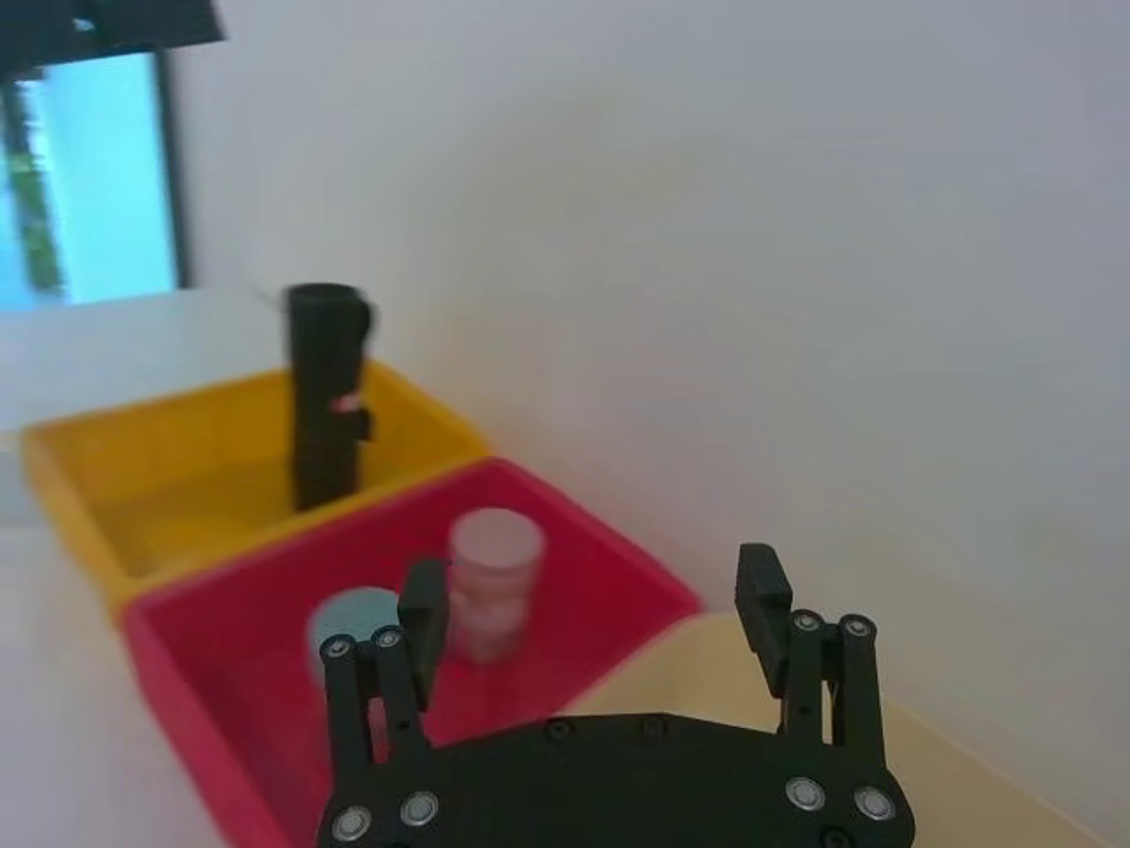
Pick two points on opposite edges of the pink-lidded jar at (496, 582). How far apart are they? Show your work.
Physical size ≈ 8.7 cm
Opposite edges: (495, 660), (498, 510)
Size in the image = √((498 − 495)² + (660 − 510)²) = 150 px
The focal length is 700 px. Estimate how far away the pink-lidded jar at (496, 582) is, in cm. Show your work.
Depth = focal length × physical size / size in the image = 700 × 8.7 / 150 = 40.6 cm
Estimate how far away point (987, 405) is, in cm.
32.6
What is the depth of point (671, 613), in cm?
38.2
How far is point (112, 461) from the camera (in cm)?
45.9
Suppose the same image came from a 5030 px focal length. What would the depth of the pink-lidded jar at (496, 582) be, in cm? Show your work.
Depth = focal length × physical size / size in the image = 5030 × 8.7 / 150 = 291.7 cm
